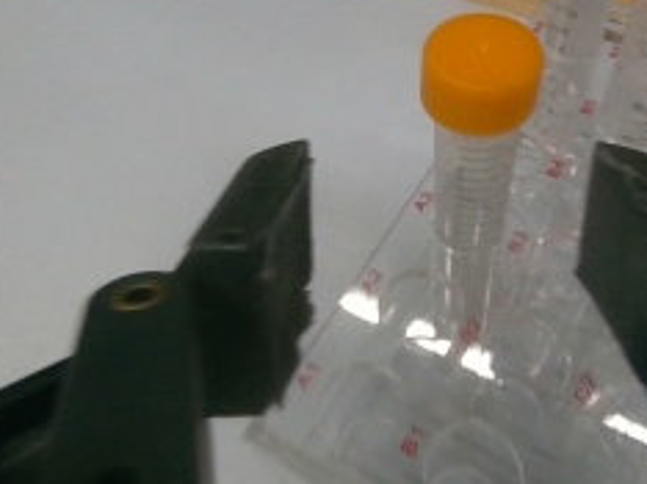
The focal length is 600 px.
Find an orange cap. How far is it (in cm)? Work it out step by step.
Pixel: (482, 51)
Endpoints: (481, 15), (481, 134)
Apparent span = 134 - 15 = 119 px
Real span ≈ 2.1 cm
Depth = focal length * real span / apparent span = 600 * 2.1 / 119 = 10.6 cm
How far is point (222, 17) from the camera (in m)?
0.310
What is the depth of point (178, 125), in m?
0.263
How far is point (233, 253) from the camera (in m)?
0.069
